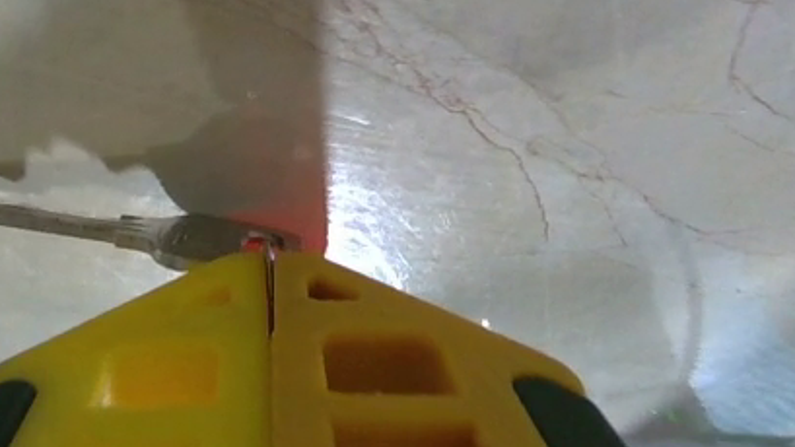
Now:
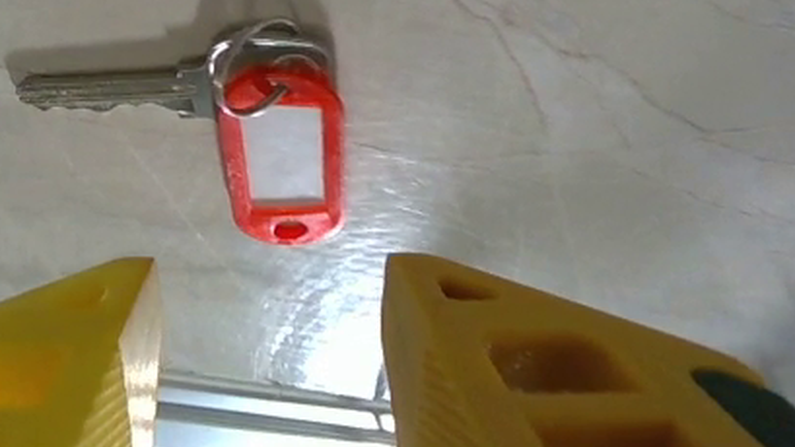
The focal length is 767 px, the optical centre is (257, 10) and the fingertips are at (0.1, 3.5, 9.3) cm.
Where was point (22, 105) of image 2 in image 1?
out of view
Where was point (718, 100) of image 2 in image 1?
[723, 210]
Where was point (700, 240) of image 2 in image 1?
[670, 310]
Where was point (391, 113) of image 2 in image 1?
[389, 225]
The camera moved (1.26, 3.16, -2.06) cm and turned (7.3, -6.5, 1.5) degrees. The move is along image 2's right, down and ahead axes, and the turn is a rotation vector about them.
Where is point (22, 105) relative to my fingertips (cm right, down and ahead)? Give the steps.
In image 1: out of view, so can't triangulate
Depth ≈ 13.5 cm
Right of the camera = (x − centre x) × depth ÷ focal length = (22 − 257) × 13.5 ÷ 767 = -4.1 cm
Down from the camera = (y − centre y) × depth ÷ focal length = (105 − 10) × 13.5 ÷ 767 = 1.7 cm
Offset = (right, down, depth) − fingertips = (-4.1, 1.7, 13.5) − (0.1, 3.5, 9.3) = (-4.2, -1.8, 4.2) cm
Between the fingers? no
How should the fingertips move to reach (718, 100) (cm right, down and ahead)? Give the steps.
In image 1: (723, 210)
Lens distortion: small
Corrected for the turn = (723, 210) rotated by (-7.3, 6.5, -1.5) degrees = (884, 325)
Disparity in y = 325 − 100 = 225 px
Pixels from centre = 325 − 10 = 315 px
Depth = (focal length × move down − pixels from centre × move ahead) ÷ disparity = (767 × 3.16 − 315 × (-2.06)) ÷ 225 = (2423.72 − (-648.9)) ÷ 225 = 3072.62 ÷ 225 = 13.7 cm
Right of the camera = (x − centre x) × depth ÷ focal length = (718 − 257) × 13.7 ÷ 767 = 8.2 cm
Down from the camera = (y − centre y) × depth ÷ focal length = (100 − 10) × 13.7 ÷ 767 = 1.6 cm
Offset = (right, down, depth) − fingertips = (8.2, 1.6, 13.7) − (0.1, 3.5, 9.3) = (8.1, -1.9, 4.4) cm
Between the fingers? no
